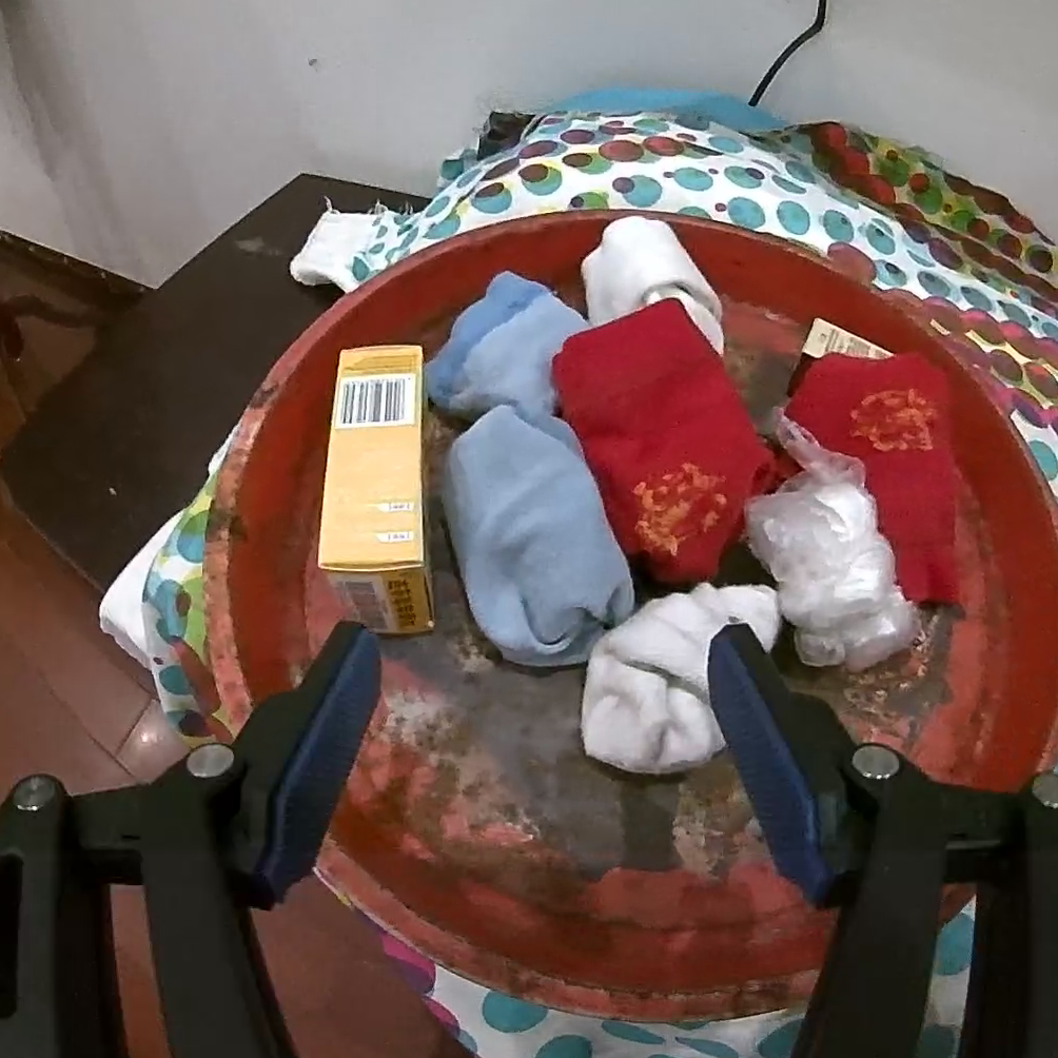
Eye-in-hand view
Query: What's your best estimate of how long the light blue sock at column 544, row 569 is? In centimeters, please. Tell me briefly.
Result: Probably 8.2 cm.
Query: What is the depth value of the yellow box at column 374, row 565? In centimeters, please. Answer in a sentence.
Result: The camera is 17.3 cm from the yellow box at column 374, row 565.
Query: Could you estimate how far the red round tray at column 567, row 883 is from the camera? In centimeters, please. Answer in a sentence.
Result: The red round tray at column 567, row 883 sits about 16.4 cm away.
